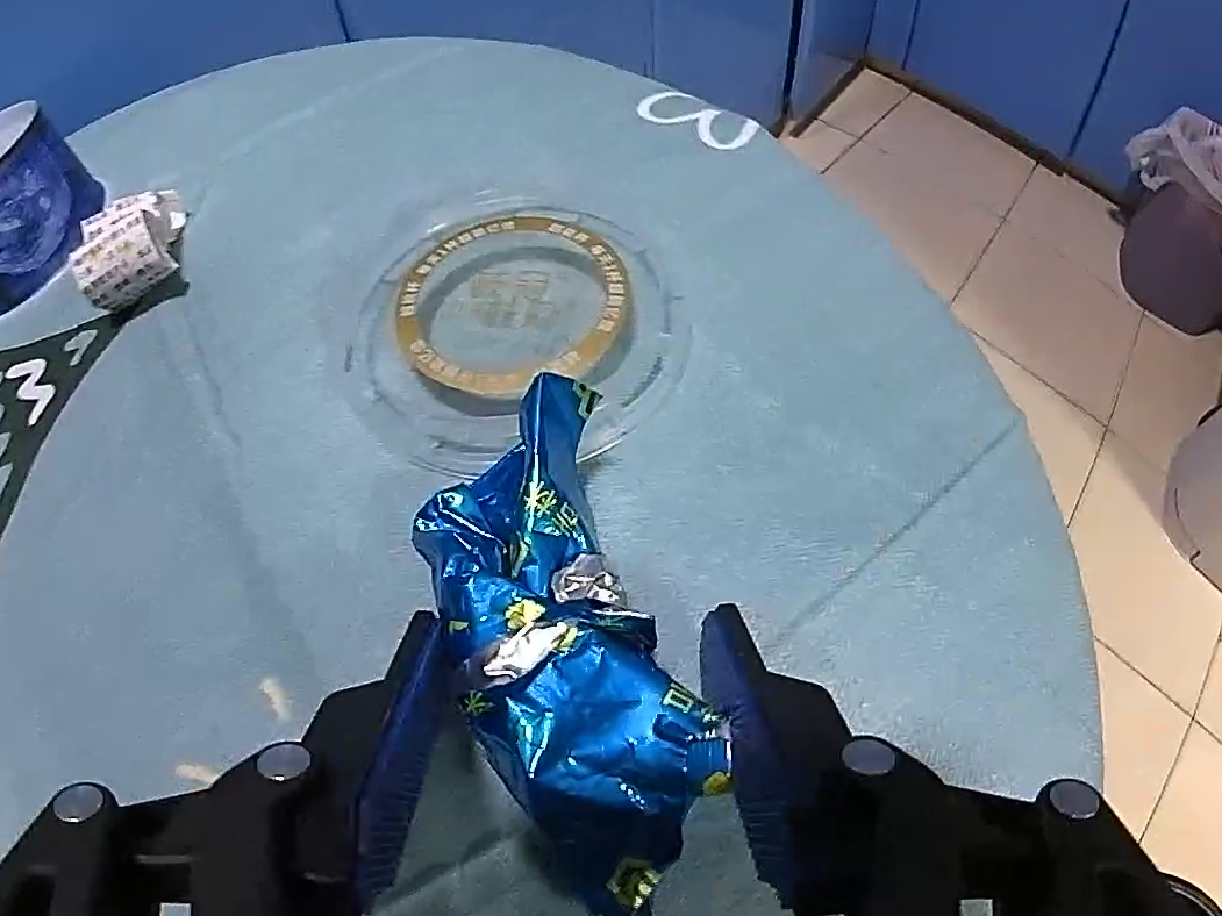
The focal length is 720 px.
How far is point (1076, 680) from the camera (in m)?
0.116
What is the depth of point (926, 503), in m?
0.140
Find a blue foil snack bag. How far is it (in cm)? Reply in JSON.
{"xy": [578, 721], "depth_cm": 10.0}
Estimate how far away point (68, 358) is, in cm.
19.0
